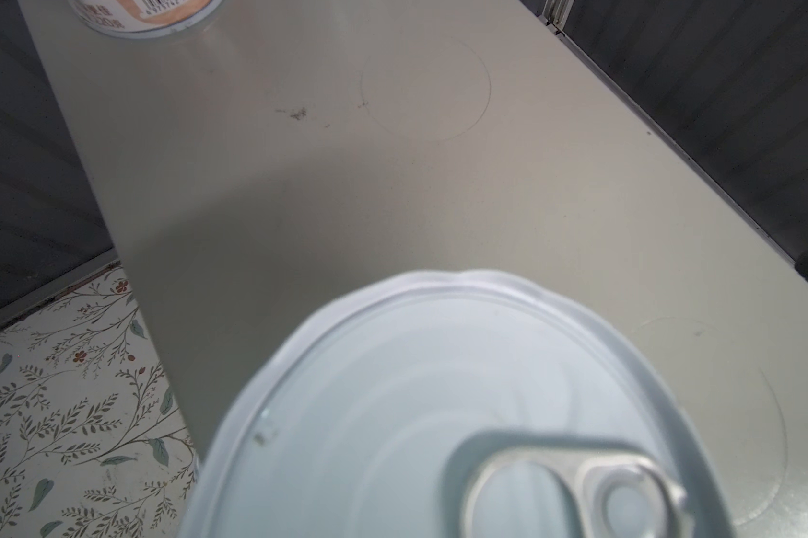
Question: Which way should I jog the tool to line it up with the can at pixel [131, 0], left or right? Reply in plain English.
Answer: With the gripper as reference, the can at pixel [131, 0] sits to the left.

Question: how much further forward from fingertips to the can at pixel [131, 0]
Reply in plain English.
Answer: The forward distance from the fingertips along the approach axis to the can at pixel [131, 0] is 4.2 inches.

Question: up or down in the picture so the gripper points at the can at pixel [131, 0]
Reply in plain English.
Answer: In the camera picture, the jaws need to travel toward the can at pixel [131, 0] by going up.

